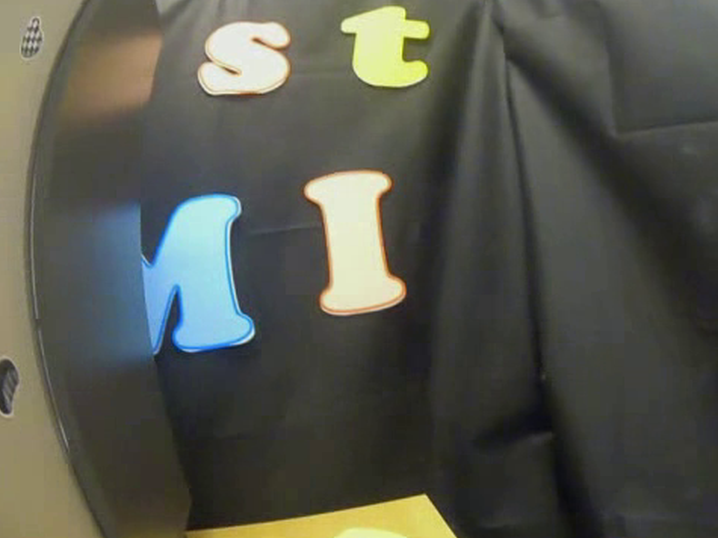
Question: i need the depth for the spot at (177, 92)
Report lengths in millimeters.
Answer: The camera is 852 mm from the spot at (177, 92).

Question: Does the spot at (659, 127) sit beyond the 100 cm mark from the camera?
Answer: No.

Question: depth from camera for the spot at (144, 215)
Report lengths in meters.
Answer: 0.805 m from the camera.

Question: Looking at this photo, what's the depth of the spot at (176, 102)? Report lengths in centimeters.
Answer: That's 85.0 cm.

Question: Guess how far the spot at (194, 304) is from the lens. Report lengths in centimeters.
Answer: Maybe 82.5 cm.

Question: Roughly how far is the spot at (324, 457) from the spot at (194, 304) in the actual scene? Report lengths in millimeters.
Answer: Roughly 411 mm.

